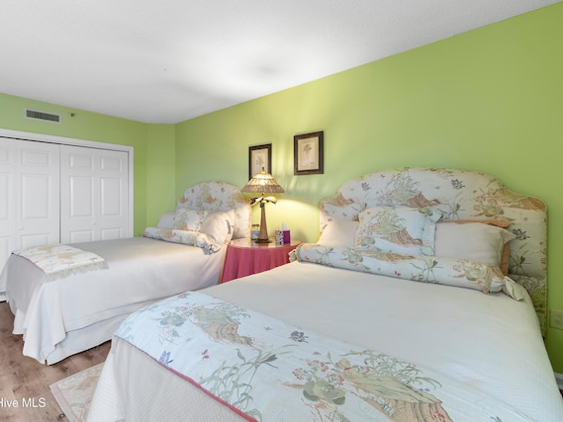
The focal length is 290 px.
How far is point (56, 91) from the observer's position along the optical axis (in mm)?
3012

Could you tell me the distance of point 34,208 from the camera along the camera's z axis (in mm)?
3322

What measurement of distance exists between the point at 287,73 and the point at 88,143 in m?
2.74

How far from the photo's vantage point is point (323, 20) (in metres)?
1.91

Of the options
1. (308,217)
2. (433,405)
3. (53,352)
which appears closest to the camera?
(433,405)

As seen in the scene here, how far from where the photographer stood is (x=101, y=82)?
9.22 feet

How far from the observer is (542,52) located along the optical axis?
73.5 inches

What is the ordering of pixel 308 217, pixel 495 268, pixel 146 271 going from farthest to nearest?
1. pixel 308 217
2. pixel 146 271
3. pixel 495 268

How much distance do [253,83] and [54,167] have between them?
262cm

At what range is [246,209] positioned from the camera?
3.35 m

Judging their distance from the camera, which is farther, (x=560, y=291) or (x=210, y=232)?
(x=210, y=232)

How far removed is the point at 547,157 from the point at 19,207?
15.7 feet

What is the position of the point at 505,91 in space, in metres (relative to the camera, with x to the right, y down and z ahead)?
(1.46, -0.79, 1.98)

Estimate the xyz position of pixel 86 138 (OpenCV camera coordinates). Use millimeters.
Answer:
(-2483, -919, 3667)

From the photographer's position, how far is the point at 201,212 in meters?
3.36

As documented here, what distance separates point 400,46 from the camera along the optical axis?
2283 millimetres

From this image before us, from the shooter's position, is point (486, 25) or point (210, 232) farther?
point (210, 232)

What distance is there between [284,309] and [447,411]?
2.18ft

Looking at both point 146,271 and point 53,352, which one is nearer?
point 53,352

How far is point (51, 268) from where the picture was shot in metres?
2.01

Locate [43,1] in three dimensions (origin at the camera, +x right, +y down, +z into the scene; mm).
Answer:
(-1401, -1231, 1683)

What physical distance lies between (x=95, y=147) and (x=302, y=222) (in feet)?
9.53

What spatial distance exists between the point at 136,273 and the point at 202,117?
240cm
